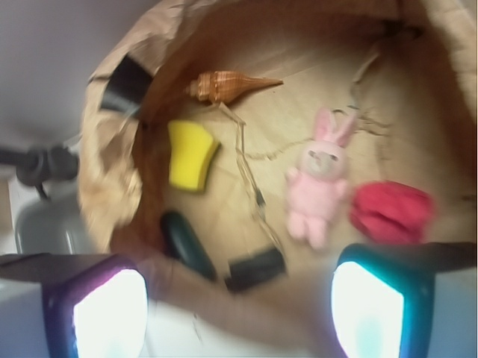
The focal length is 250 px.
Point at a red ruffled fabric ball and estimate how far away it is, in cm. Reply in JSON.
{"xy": [392, 211], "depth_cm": 14.8}
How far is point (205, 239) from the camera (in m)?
0.223
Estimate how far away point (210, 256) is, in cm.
21.9
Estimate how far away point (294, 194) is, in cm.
18.6
